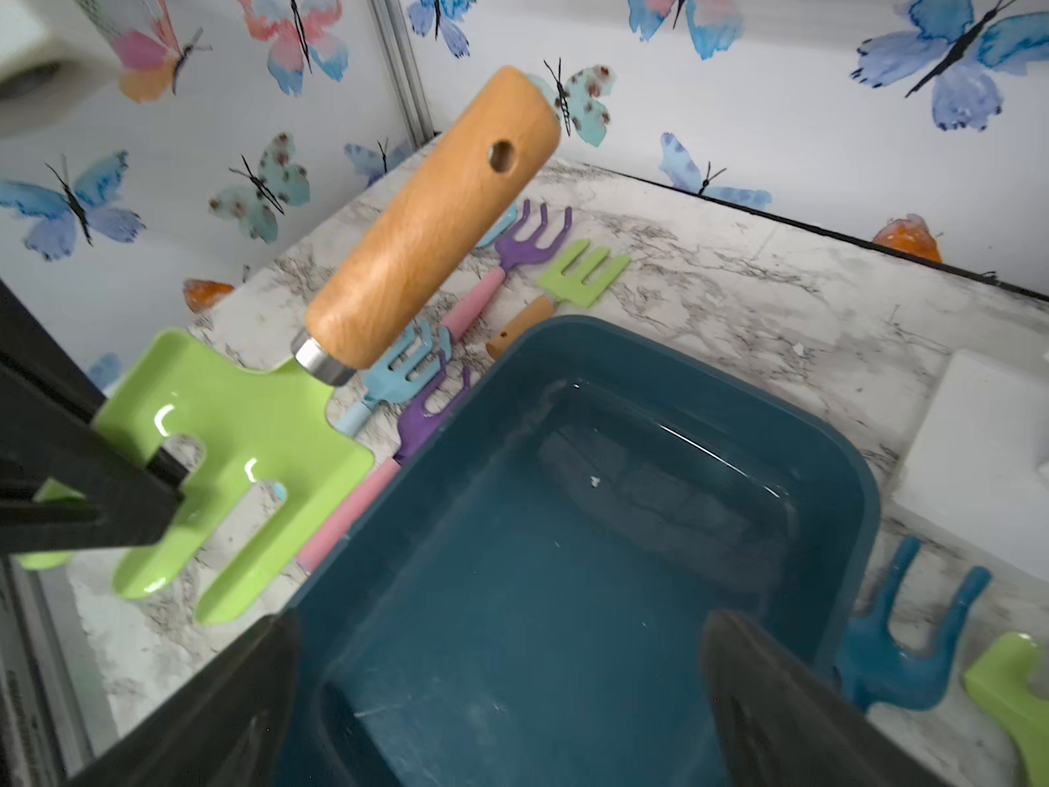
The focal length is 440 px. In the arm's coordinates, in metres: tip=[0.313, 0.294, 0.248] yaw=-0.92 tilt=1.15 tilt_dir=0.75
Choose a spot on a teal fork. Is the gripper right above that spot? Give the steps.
Teal fork: at (897, 654)
Where the gripper would land: (564, 726)
Gap right in the picture ≈ 0.195 m
Gap up in the picture ≈ 0.031 m
Picture right, in the arm's axes = (cos(yaw), sin(yaw)) = (cos(-0.92), sin(-0.92)) = (0.606, -0.796)
Picture up, in the arm's axes = (-sin(yaw), cos(yaw)) = (0.796, 0.606)
Move = gap right × picture right + gap up × picture up = 0.195 × (0.606, -0.796) + 0.031 × (0.796, 0.606) = (0.143, -0.136) m
Goal = tip + move = (0.313, 0.294) + (0.143, -0.136) = (0.456, 0.158) m
Length of the move = √(0.143² + (-0.136)²) = 0.197 m
Lined up (within 0.02 m)? 0.197 ≥ 0.02, so no
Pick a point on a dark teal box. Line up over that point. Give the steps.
Dark teal box: at (604, 544)
Where the gripper would land: (564, 726)
Gap right in the picture ≈ 0.039 m
Gap up in the picture ≈ 0.100 m
Picture right, in the arm's axes = (cos(yaw), sin(yaw)) = (cos(-0.92), sin(-0.92)) = (0.606, -0.796)
Picture up, in the arm's axes = (-sin(yaw), cos(yaw)) = (0.796, 0.606)
Move = gap right × picture right + gap up × picture up = 0.039 × (0.606, -0.796) + 0.100 × (0.796, 0.606) = (0.103, 0.030) m
Goal = tip + move = (0.313, 0.294) + (0.103, 0.030) = (0.416, 0.324) m
Length of the move = √(0.103² + 0.030²) = 0.107 m
Lined up to begin with (within 0.02 m)? 0.107 ≥ 0.02, so no
